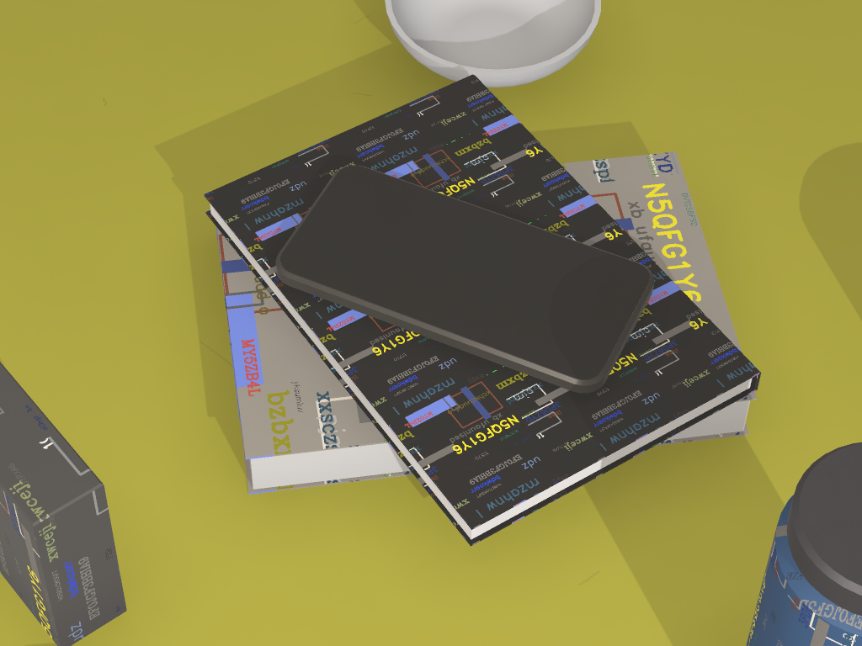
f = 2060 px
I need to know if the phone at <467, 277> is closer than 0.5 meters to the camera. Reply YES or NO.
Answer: NO
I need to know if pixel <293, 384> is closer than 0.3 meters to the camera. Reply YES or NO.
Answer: NO
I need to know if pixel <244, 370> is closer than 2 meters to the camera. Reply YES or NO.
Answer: YES
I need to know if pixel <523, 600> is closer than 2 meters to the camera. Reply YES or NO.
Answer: YES
